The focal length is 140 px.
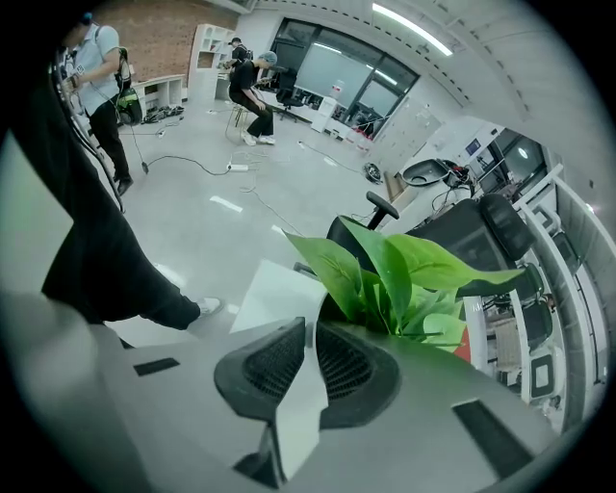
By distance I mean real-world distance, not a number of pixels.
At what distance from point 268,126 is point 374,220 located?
76.76 inches

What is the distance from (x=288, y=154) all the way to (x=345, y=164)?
1.161 meters

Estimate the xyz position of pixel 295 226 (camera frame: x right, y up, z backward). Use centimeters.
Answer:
(-13.3, 19.1, -128.3)

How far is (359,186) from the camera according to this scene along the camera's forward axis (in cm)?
224.4

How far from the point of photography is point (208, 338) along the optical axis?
2.118 feet

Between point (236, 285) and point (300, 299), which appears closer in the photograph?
point (300, 299)

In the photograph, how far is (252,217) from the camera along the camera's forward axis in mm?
1160

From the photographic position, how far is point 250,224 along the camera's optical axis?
1118mm

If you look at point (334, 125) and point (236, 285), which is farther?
point (334, 125)

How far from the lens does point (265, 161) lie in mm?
1615

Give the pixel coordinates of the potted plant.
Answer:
[400, 278]

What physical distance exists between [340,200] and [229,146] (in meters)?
1.625

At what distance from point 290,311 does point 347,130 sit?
4146 mm

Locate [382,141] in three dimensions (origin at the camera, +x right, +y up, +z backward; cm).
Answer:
(169.9, 250.7, -274.7)

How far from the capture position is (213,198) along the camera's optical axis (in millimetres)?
1096

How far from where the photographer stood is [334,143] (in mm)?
2922

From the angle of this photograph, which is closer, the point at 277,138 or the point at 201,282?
the point at 201,282

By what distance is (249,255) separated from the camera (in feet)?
3.262
